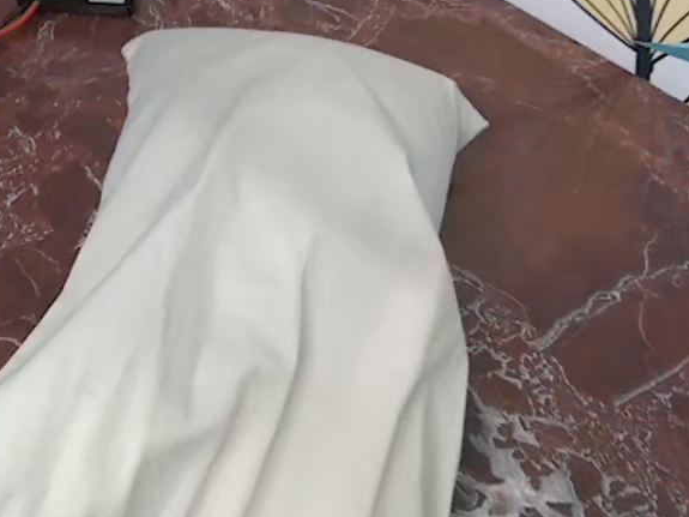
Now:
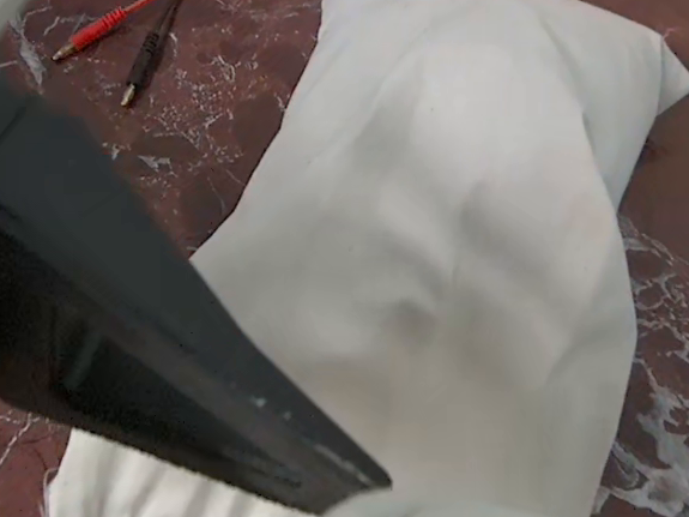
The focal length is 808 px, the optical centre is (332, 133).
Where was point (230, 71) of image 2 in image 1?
[30, 143]
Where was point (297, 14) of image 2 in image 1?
[98, 80]
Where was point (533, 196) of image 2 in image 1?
[369, 243]
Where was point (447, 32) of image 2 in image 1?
[268, 91]
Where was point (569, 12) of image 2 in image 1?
[375, 64]
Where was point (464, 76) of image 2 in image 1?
[290, 132]
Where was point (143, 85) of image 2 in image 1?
out of view
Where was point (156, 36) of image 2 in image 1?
out of view
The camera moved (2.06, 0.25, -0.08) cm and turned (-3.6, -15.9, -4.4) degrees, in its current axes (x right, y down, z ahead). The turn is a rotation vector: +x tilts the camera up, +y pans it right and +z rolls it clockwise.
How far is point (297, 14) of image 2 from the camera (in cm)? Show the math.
In image 1: (98, 80)
Lens distortion: small, but non-square pixels can throw off triangulation
Estimated depth ≈ 47.2 cm
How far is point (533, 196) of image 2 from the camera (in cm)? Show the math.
In image 1: (369, 243)
Lens distortion: small, but non-square pixels can throw off triangulation
Estimated depth ≈ 28.2 cm
